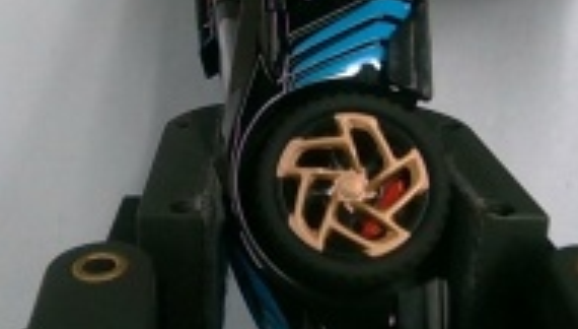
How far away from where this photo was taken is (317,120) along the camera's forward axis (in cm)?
7.6

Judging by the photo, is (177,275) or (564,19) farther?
(564,19)

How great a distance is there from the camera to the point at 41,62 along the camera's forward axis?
5.78 inches

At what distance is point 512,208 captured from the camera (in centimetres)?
7.2

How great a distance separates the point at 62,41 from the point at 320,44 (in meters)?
0.088

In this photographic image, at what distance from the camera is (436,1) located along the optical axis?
0.166 metres

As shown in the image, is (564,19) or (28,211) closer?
(28,211)

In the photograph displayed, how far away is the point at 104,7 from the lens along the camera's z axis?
0.505 feet

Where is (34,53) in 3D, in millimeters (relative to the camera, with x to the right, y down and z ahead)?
(-59, -26, 147)

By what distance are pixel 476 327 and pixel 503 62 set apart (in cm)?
10.3

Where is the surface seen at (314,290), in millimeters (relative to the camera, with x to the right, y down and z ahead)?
(3, 14, 77)

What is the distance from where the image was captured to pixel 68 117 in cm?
14.3

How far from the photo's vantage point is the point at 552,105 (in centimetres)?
15.9

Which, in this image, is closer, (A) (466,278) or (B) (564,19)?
(A) (466,278)

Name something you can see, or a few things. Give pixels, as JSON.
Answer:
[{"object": "black toy car", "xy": [336, 193]}]

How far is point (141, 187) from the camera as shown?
14.0cm

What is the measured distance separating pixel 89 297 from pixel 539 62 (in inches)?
5.30

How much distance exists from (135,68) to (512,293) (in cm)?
10.3
